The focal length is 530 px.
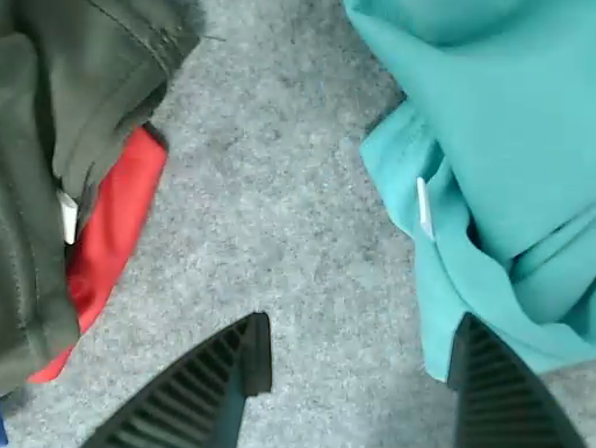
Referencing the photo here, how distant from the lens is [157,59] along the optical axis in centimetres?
14.2

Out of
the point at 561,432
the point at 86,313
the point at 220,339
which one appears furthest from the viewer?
the point at 86,313

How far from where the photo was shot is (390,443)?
224mm

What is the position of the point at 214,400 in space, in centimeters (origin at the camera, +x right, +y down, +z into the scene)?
(-1.6, 3.3, 9.8)

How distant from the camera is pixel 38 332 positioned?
14.3cm

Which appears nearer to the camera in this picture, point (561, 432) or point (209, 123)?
point (561, 432)

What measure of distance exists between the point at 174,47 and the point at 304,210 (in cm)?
6.8

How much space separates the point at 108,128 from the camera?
0.453 ft

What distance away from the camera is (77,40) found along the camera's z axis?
13.4 centimetres

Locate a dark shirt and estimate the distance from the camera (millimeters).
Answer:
(2, 135), 126 millimeters

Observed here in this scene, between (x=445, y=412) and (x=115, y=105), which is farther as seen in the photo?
(x=445, y=412)

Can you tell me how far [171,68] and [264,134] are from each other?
0.038m

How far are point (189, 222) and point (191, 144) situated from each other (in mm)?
27

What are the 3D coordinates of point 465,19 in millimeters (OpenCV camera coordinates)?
(47, -57, 150)

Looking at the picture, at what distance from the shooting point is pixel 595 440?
239 mm

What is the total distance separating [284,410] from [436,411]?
0.211 ft

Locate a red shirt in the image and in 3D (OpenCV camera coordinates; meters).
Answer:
(108,228), at (-0.058, 0.001, 0.162)

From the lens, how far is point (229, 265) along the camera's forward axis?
0.622 ft

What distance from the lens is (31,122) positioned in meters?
0.130
